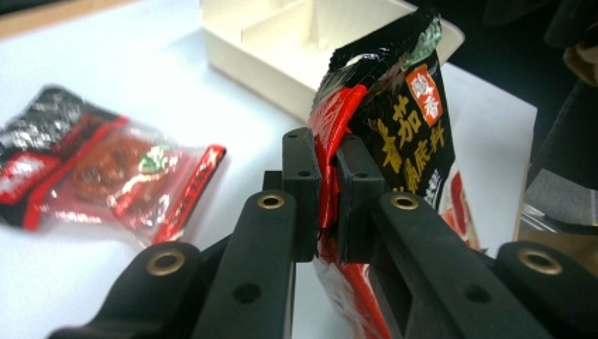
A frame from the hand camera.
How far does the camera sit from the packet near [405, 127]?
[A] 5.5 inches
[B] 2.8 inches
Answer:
A
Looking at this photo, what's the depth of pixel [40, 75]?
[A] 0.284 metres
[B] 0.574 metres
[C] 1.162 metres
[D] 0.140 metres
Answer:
A
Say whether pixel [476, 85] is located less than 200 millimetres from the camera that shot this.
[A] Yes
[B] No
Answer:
B
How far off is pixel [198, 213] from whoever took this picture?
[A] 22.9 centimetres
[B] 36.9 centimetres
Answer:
A
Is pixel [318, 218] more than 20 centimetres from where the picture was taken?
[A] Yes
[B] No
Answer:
B
